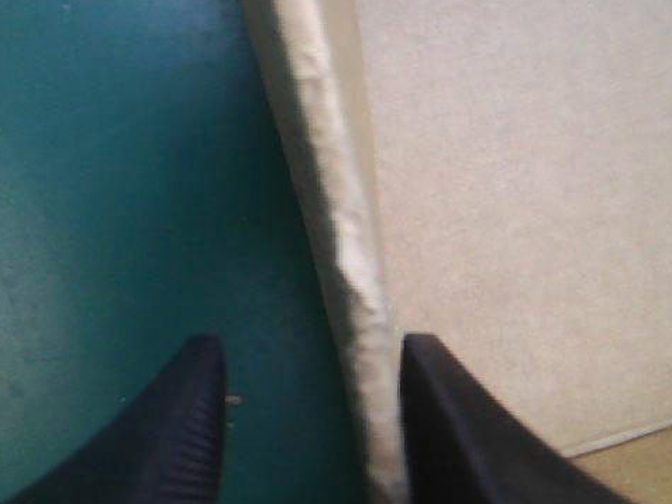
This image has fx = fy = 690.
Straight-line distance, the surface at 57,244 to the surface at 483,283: 4.6 inches.
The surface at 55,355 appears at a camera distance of 7.5 inches.
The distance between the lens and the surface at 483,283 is 7.9 inches.
